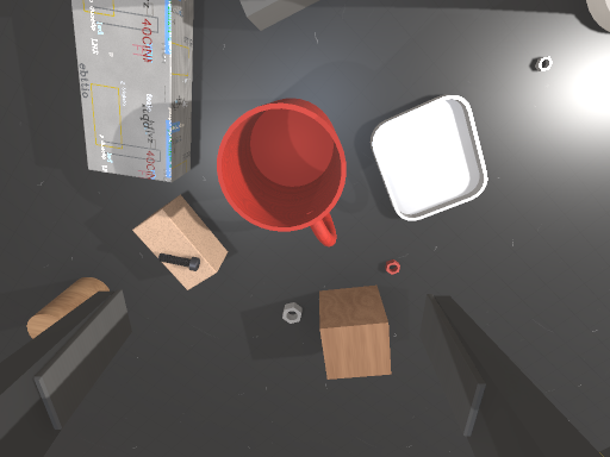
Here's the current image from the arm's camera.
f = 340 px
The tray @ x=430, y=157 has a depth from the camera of 30.3 cm.
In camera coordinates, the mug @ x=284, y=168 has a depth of 31.0 cm.
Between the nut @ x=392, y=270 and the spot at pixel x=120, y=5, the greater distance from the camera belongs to the nut @ x=392, y=270.
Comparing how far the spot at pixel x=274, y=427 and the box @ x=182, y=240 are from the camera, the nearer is the box @ x=182, y=240.
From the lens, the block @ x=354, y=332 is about 30.8 cm away.
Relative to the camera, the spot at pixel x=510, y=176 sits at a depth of 31.1 cm.
